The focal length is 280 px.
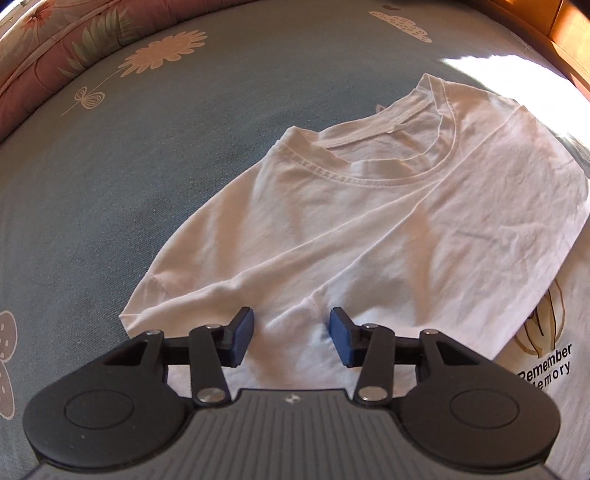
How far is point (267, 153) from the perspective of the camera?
0.658ft

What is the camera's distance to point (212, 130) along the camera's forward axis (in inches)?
8.72

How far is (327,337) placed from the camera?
5.93 inches

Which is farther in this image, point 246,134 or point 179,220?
point 246,134

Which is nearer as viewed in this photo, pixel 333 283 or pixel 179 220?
pixel 333 283

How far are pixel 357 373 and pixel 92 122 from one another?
383 mm

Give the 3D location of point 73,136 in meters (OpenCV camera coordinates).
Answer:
(-0.276, -0.142, 0.242)

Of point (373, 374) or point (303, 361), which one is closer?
point (373, 374)

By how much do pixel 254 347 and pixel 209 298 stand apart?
3.9 cm

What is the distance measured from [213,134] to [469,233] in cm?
22.4

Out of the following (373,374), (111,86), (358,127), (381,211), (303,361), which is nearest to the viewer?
(373,374)

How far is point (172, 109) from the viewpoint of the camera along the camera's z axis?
0.781 feet

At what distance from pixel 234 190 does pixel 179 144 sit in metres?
0.081

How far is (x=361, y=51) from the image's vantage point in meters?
0.271

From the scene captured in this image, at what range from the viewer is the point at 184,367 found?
141 millimetres

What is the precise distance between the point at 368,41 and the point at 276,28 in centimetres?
13.6

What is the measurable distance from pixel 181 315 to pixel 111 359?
84mm

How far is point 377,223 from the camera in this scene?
0.583 ft

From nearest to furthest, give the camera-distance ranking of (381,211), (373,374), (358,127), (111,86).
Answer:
(373,374), (381,211), (358,127), (111,86)

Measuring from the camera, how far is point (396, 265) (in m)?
0.166

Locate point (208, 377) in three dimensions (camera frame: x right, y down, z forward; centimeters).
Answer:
(-2.2, 3.4, 6.5)

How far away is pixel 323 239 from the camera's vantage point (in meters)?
0.175

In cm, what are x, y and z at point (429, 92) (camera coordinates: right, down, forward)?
(14.3, -16.4, 22.7)
